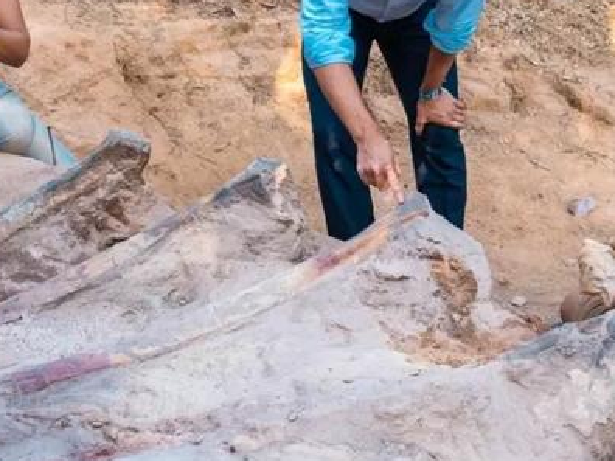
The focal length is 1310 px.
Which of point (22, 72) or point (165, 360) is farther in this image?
point (22, 72)

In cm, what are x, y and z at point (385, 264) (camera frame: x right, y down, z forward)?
(18, 8, 292)

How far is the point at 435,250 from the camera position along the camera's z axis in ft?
9.71

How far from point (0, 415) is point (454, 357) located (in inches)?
36.8

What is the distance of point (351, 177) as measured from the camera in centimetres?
404

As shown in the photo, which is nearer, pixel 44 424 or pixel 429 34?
pixel 44 424

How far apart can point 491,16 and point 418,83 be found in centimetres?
206

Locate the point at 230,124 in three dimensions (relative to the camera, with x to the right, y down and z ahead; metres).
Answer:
(-0.32, -0.43, 5.43)

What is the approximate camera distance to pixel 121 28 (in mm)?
5488

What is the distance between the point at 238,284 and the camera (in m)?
2.96

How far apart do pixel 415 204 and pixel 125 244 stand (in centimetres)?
69

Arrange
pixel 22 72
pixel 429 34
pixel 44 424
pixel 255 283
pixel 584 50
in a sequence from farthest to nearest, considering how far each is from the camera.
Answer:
pixel 584 50 → pixel 22 72 → pixel 429 34 → pixel 255 283 → pixel 44 424

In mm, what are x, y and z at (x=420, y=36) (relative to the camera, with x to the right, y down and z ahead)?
(349, -600, 4066)

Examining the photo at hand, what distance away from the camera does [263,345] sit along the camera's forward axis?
2.67 m

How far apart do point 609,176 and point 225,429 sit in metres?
3.59

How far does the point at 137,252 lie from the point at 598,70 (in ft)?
11.4

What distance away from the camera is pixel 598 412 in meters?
2.49

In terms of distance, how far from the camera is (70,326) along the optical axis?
2.83 metres

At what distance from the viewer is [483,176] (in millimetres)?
5513

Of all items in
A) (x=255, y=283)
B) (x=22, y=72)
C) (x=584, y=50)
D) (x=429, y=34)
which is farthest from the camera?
(x=584, y=50)

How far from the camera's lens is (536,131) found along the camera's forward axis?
5736mm

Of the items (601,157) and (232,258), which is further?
(601,157)

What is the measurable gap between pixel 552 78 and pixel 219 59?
4.97 feet
